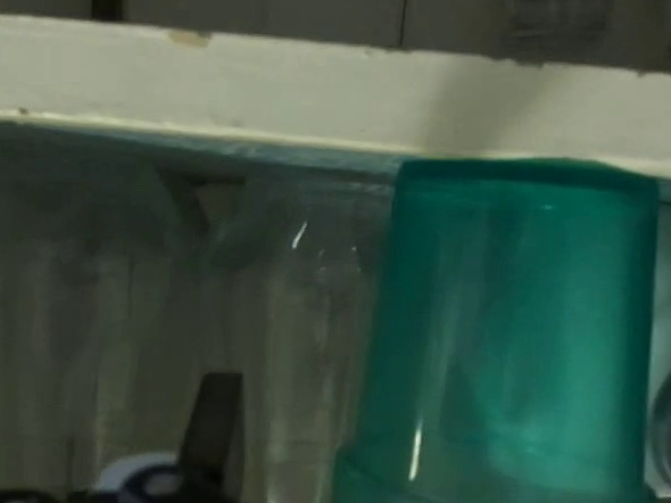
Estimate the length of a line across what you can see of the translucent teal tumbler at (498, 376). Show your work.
Actual size ≈ 6.8 cm
Endpoints: (365, 375), (646, 379)
Apparent size = √((646 - 365)² + (379 - 375)²) = 281 px
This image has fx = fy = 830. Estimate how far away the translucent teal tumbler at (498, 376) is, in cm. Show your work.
Distance = focal length × actual size / apparent size = 830 × 6.8 / 281 = 20.1 cm
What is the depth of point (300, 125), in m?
0.18
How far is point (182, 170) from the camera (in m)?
0.29
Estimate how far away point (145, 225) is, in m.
0.30
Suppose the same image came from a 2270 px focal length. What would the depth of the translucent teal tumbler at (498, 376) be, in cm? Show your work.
Distance = focal length × actual size / apparent size = 2270 × 6.8 / 281 = 54.9 cm
